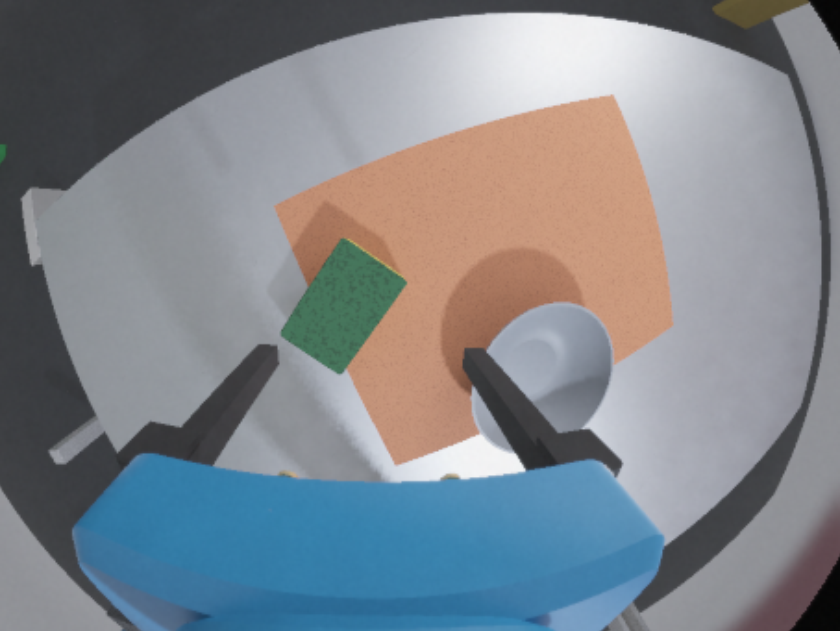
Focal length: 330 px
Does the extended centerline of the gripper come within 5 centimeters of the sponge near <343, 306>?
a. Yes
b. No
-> a.
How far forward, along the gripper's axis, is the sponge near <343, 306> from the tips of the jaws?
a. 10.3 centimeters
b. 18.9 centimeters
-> a.
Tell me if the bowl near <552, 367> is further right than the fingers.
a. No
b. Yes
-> b.
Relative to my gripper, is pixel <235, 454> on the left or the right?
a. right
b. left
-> b.
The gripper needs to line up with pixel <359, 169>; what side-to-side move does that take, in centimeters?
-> 1.1 centimeters left
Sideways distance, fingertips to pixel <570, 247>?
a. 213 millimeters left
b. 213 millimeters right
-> b.
